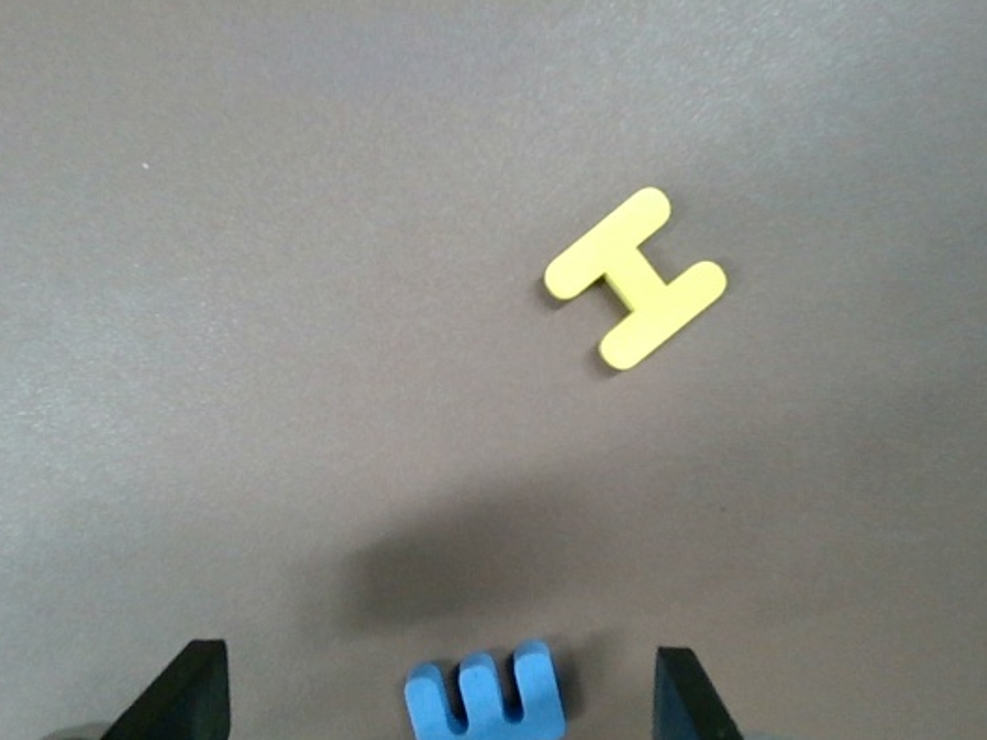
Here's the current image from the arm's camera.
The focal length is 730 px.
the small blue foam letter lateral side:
Right.
